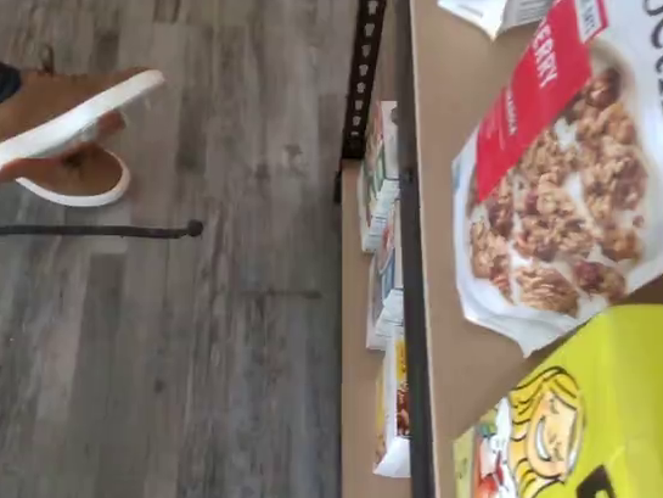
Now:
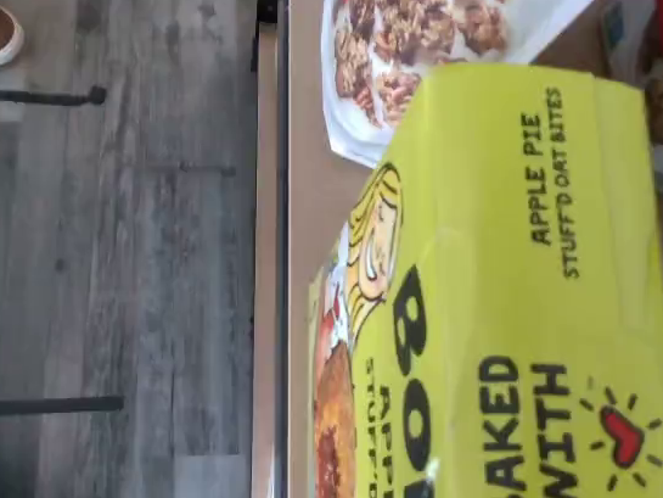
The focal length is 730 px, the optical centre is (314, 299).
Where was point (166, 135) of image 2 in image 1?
[255, 263]
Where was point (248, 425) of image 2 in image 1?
out of view
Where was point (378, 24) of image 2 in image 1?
[518, 228]
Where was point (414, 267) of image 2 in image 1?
[602, 466]
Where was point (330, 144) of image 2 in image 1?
[464, 313]
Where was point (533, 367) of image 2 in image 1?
out of view
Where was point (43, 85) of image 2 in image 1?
[146, 220]
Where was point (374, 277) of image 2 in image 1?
[547, 458]
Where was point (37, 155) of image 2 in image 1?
[139, 284]
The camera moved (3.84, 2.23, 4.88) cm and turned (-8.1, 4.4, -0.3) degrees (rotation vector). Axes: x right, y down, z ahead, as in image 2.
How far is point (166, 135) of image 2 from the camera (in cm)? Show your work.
Same point in image 1: (255, 263)
Lens distortion: small
Corrected for the turn = (255, 263) rotated by (8.1, -4.4, 0.3) degrees = (197, 157)
Disparity in x = 197 − 166 = 31 px
Pixels from centre = 197 − 314 = -117 px
Depth = (focal length × move right − pixels from centre × move ahead) / disparity = (730 × 3.84 − (-117) × 4.88) / 31 = (2803.2 − (-570.96)) / 31 = 3374.16 / 31 = 108.8 cm
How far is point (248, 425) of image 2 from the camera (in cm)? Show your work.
Same point in image 1: out of view, so can't triangulate
Estimated depth ≈ 97.9 cm
